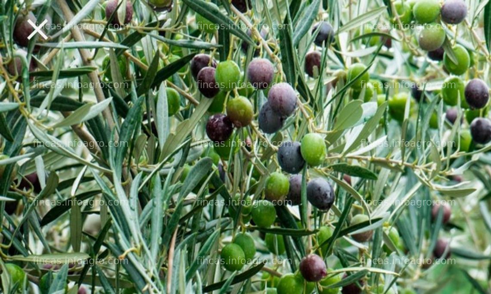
- I'm wondering how far the dark purple olive @ (320, 194) is from the spot at pixel (276, 109). (in m) Leave out the unit.
= 0.073
- Tell me the distance from the viewpoint to the unripe olive @ (313, 149). (in m) Leave out the unit.
= 0.708
- Assess if the spot at pixel (155, 218) is at a larger distance from the camera than the spot at pixel (269, 161).
= no
- In this picture, how far from the camera is the spot at pixel (276, 109) (m)? Leave out the unit.
= 0.710
- How far is the dark purple olive @ (320, 194) from where the picture was taken (m)? Leave out the unit.
= 0.748
